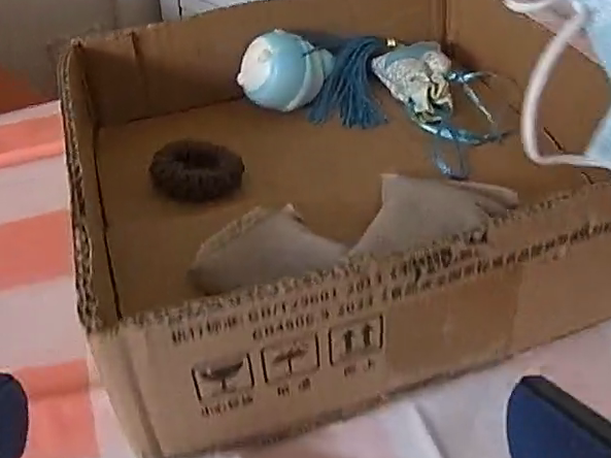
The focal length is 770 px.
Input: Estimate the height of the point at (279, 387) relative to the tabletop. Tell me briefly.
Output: The point at (279, 387) is 0.031 metres above the tabletop.
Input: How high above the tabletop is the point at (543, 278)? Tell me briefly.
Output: Relative to the tabletop, the height of the point at (543, 278) is 0.047 metres.
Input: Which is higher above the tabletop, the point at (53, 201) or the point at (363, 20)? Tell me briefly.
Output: Of the point at (53, 201) and the point at (363, 20), the point at (363, 20) is higher.
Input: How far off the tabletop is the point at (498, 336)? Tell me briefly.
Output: Measured up from the tabletop, the point at (498, 336) is at 0.023 metres.
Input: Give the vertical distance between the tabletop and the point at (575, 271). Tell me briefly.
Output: Measured up from the tabletop, the point at (575, 271) is at 0.044 metres.
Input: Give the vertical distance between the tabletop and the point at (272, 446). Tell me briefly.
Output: Measured up from the tabletop, the point at (272, 446) is at 0.000 metres.
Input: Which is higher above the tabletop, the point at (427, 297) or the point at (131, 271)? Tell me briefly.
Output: The one that's higher is the point at (427, 297).
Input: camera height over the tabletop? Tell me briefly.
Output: The camera is 0.234 metres above the tabletop.
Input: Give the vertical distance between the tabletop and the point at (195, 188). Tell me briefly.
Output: Measured up from the tabletop, the point at (195, 188) is at 0.023 metres.
